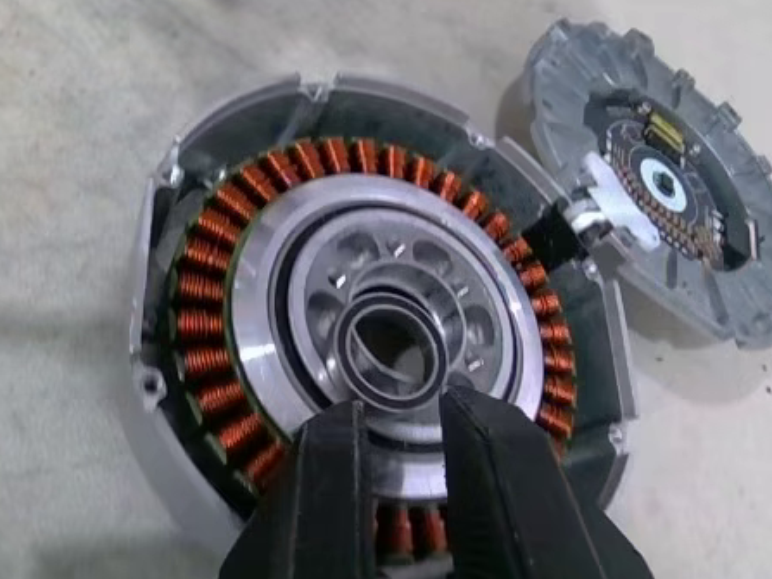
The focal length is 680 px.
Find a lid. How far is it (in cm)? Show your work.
Pixel: (679, 211)
Opposite edges: (560, 23), (766, 344)
Apparent size = √((766 − 560)² + (344 − 23)²) = 381 px
Physical size ≈ 9.3 cm
Distance = focal length × physical size / apparent size = 680 × 9.3 / 381 = 16.6 cm
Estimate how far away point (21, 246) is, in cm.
12.1
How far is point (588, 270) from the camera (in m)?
0.139
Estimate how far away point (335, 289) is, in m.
0.116
